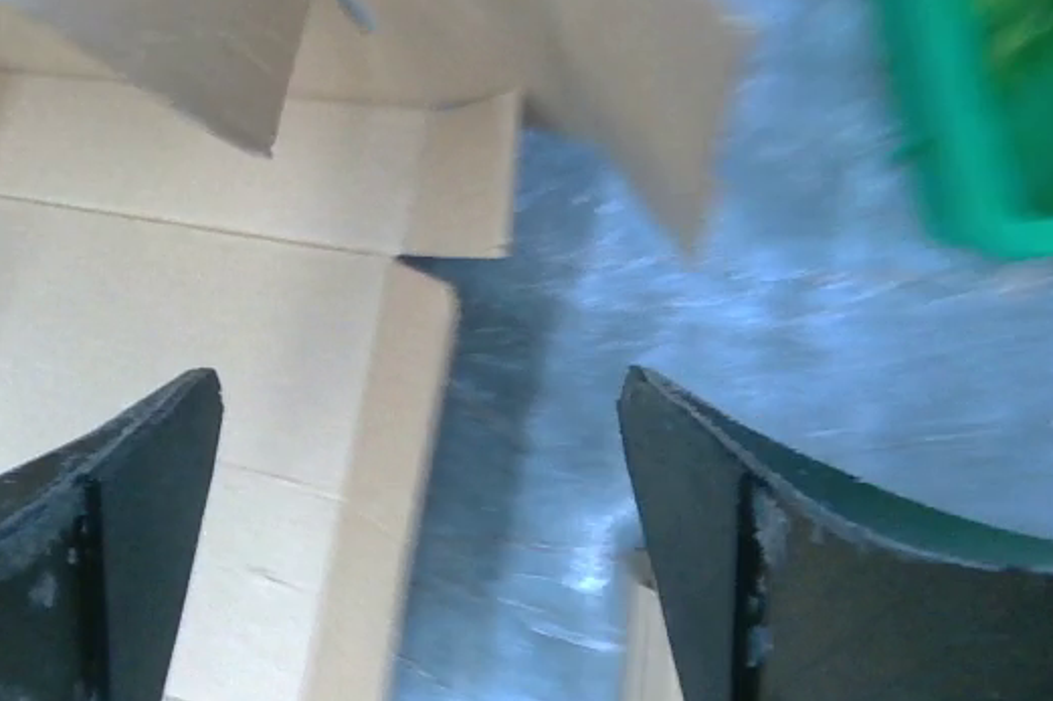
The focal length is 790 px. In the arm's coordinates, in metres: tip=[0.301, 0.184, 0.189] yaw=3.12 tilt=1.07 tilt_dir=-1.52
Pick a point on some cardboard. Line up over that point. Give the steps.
Cardboard: at (71, 247)
Spot straight below the gripper: (480, 413)
Offset right in the picture ≈ -0.182 m
Offset up in the picture ≈ 0.076 m
Picture right, in the arm's axes = (cos(yaw), sin(yaw)) = (cos(3.12), sin(3.12)) = (-1.000, 0.022)
Picture up, in the arm's axes = (-sin(yaw), cos(yaw)) = (-0.022, -1.000)
Move = offset right × picture right + offset up × picture up = -0.182 × (-1.000, 0.022) + 0.076 × (-0.022, -1.000) = (0.180, -0.080) m
Goal = tip + move = (0.301, 0.184) + (0.180, -0.080) = (0.481, 0.104) m
Length of the move = √(0.180² + (-0.080)²) = 0.197 m
Already lined up (within 0.02 m)? 0.197 ≥ 0.02, so no
